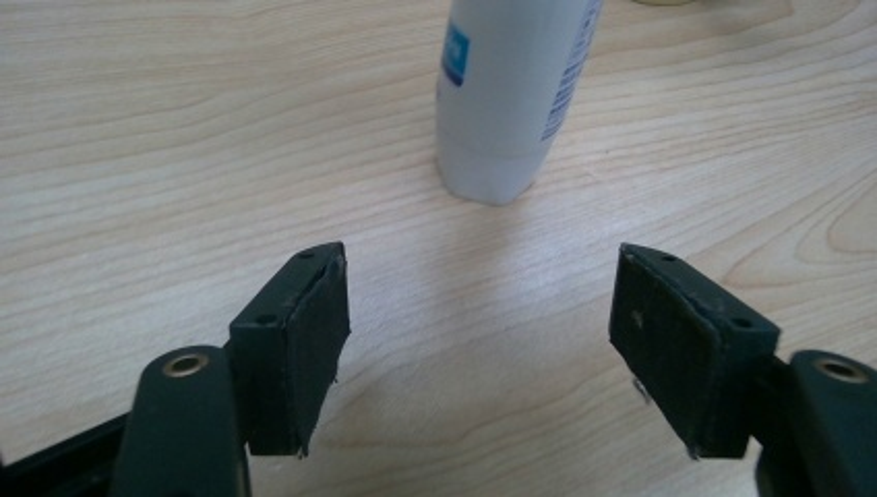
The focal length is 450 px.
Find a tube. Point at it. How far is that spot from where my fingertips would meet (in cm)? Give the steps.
Where the fingertips would meet: at (477, 278), depth ≈ 11.4 cm
Tube: at (511, 94), depth ≈ 11.0 cm
Forward = object depth − fingertip depth = 11.0 − 11.4 = -0.4 cm
Right of the fingertips ≈ 0.8 cm
Down from the fingertips ≈ -4.5 cm
Total distance = √(forward² + right² + down²) = √((-0.4)² + 0.8² + (-4.5)²) = 4.6 cm
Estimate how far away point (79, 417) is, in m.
0.108
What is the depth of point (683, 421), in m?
0.075
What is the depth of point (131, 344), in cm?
11.8
